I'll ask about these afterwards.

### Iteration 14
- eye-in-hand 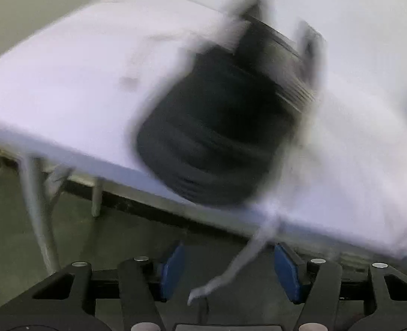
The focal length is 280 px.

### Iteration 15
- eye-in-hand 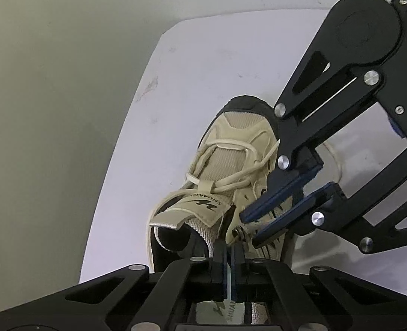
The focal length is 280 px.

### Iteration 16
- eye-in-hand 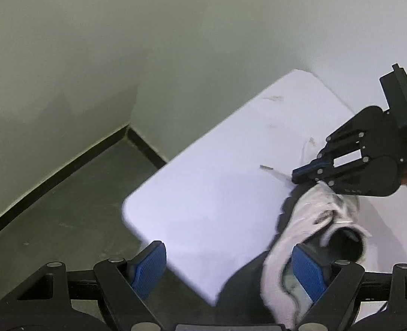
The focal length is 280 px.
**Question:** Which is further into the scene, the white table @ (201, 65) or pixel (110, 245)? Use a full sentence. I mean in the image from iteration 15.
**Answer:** As for the white table @ (201, 65) and pixel (110, 245), the farther away is the white table @ (201, 65).

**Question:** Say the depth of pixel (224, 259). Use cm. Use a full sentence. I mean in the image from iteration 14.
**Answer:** From where the picture was taken, pixel (224, 259) is about 110.4 cm away.

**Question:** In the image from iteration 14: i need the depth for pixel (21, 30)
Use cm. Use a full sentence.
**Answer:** The depth of pixel (21, 30) is 58.2 cm.

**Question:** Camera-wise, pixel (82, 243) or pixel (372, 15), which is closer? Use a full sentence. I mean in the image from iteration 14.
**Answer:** Out of pixel (82, 243) and pixel (372, 15), closest to the camera is pixel (372, 15).

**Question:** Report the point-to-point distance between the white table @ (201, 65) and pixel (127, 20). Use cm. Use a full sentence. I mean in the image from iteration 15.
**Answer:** In the real scene, the white table @ (201, 65) and pixel (127, 20) are separated by 22.4 cm, point to point.

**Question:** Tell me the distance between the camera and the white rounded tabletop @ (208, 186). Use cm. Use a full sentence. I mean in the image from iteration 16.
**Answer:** The z-distance from the camera to the white rounded tabletop @ (208, 186) is 33.7 cm.

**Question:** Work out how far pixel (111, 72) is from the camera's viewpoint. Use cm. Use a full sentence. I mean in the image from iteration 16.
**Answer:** Judging by eye, pixel (111, 72) is 79.1 cm from the camera.

